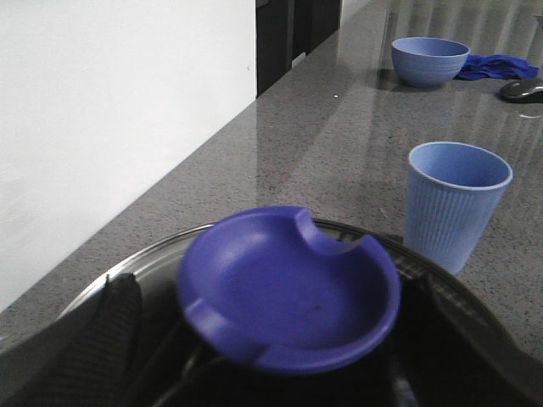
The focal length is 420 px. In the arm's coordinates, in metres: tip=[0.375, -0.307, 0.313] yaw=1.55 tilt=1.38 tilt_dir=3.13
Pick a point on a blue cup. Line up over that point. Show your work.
Blue cup: at (468, 191)
Where the gripper would land: (270, 312)
Gap right in the image ~ 0.152 m
Gap up in the image ~ 0.191 m
Image right, in the arm's axes = (cos(yaw), sin(yaw)) = (cos(1.55), sin(1.55)) = (0.021, 1.000)
Image up, in the arm's axes = (-sin(yaw), cos(yaw)) = (-1.000, 0.021)
Move = gap right * image right + gap up * image up = 0.152 * (0.021, 1.000) + 0.191 * (-1.000, 0.021) = (-0.188, 0.156) m
New position = tip + move = (0.375, -0.307) + (-0.188, 0.156) = (0.187, -0.151) m
Distance to move = sqrt((-0.188)**2 + 0.156**2) = 0.244 m
Lined up before the move (within 0.02 m)? 0.244 >= 0.02, so no
